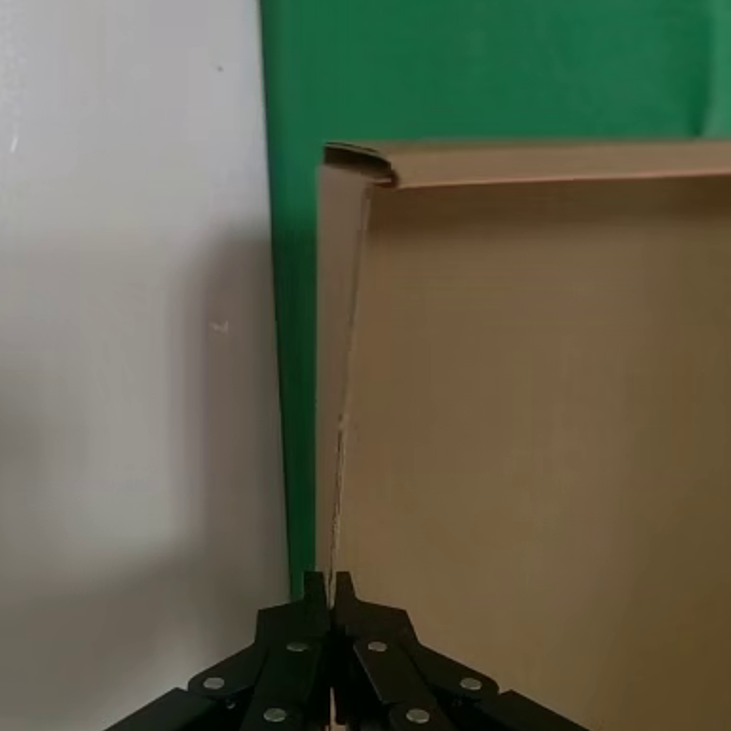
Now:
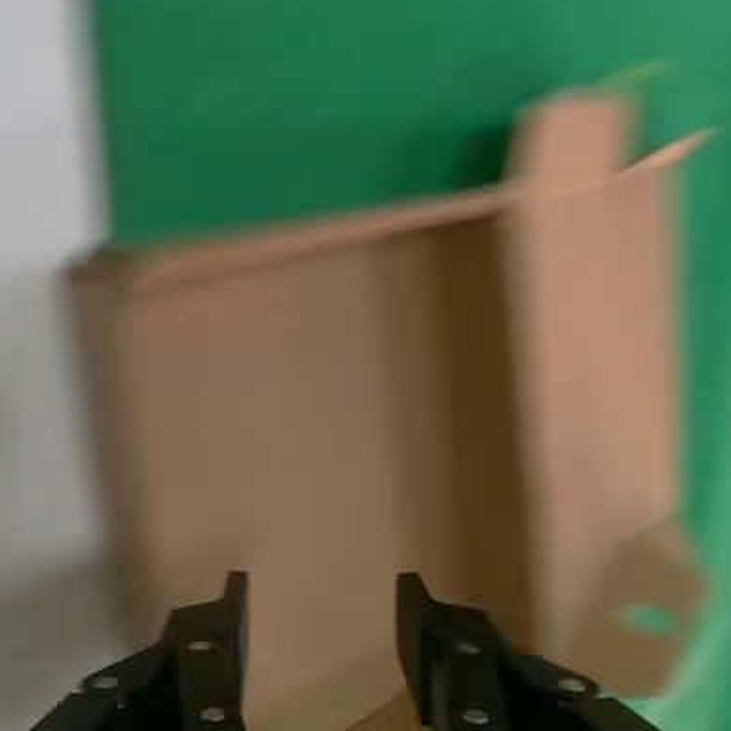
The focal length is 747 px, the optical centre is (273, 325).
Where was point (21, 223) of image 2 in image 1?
[192, 83]
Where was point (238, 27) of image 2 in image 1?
out of view
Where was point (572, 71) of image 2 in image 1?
out of view
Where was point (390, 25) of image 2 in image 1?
out of view
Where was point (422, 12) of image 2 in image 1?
out of view
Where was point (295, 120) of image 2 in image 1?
[444, 12]
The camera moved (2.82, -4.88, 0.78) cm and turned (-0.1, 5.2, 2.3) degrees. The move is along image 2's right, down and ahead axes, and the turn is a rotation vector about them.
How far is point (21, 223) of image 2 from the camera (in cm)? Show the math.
Same point in image 1: (192, 83)
Lens distortion: small
Corrected for the turn = (192, 83) rotated by (0.1, -5.2, -2.3) degrees = (113, 83)
Disparity in y = 83 - 223 = -140 px
Pixels from centre = 83 - 325 = -242 px
Depth = (focal length × move down - pixels from centre × move ahead) / disparity = (747 × (-4.88) - (-242) × 0.78) / (-140) = (-3645.36 - (-188.76)) / (-140) = -3456.6 / (-140) = 24.7 cm
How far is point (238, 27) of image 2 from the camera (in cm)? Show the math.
Same point in image 1: out of view, so can't triangulate
Estimated depth ≈ 28.3 cm
